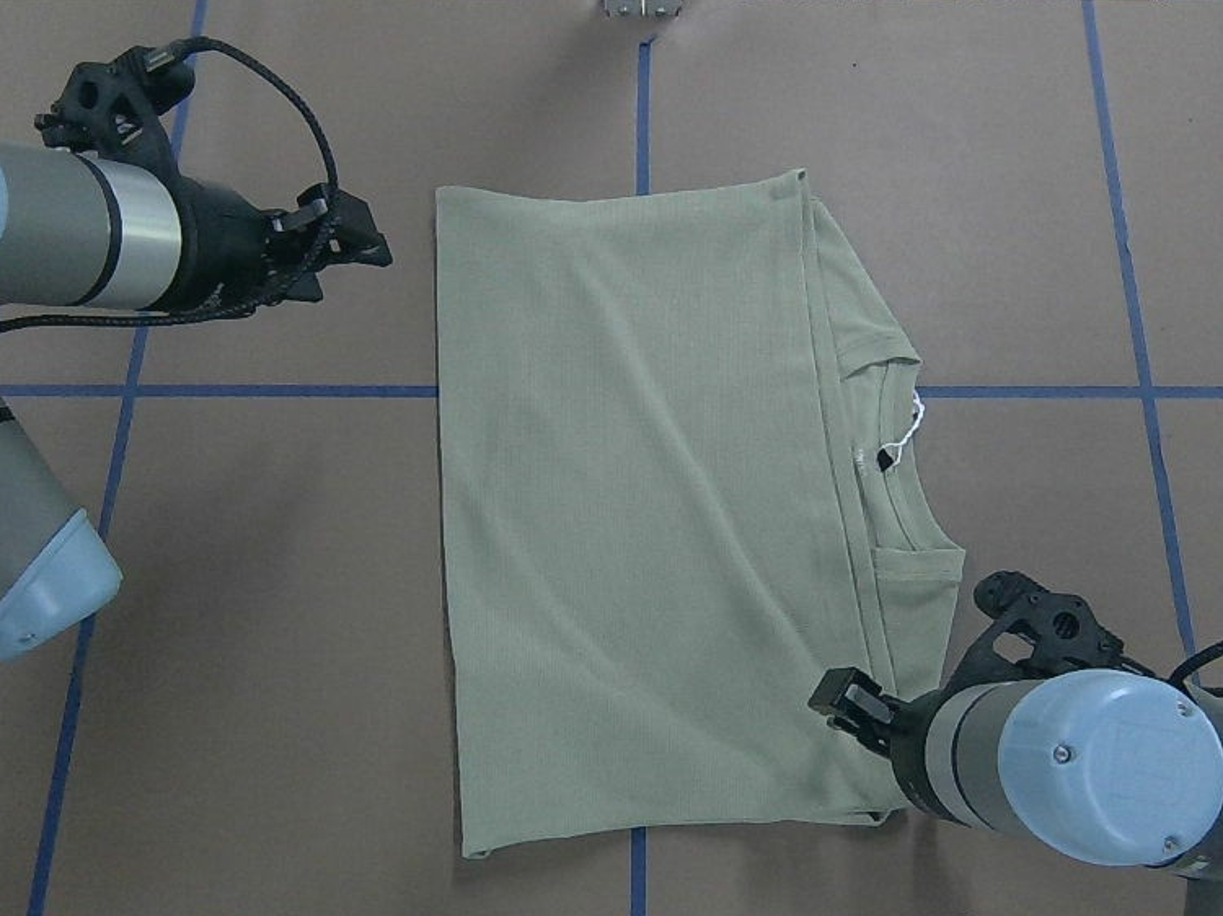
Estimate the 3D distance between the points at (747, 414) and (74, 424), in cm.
52.6
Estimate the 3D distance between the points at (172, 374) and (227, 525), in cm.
14.0
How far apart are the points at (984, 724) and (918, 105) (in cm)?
66.3
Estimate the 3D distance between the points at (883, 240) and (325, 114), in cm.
48.9
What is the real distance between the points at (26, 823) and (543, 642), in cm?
37.0
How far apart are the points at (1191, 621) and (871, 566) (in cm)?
23.6
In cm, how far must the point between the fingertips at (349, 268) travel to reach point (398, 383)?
14.0
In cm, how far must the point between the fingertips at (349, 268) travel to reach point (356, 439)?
15.8
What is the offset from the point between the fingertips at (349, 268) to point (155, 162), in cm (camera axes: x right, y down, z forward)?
-5.2, -1.5, -17.6
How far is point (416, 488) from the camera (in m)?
0.865
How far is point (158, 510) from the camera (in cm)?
85.7
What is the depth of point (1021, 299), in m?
0.932
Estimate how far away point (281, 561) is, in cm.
85.1
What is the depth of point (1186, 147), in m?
0.985
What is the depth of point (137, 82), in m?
0.603
